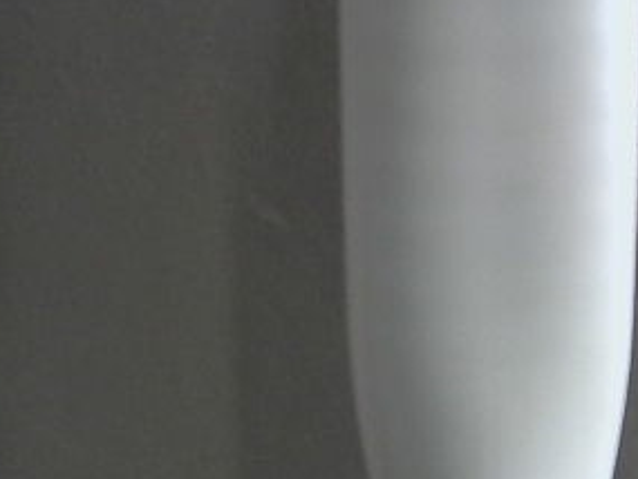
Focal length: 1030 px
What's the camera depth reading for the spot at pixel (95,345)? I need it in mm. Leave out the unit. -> 262
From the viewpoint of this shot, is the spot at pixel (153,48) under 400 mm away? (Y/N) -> Y
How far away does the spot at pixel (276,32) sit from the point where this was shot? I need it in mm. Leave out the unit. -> 247
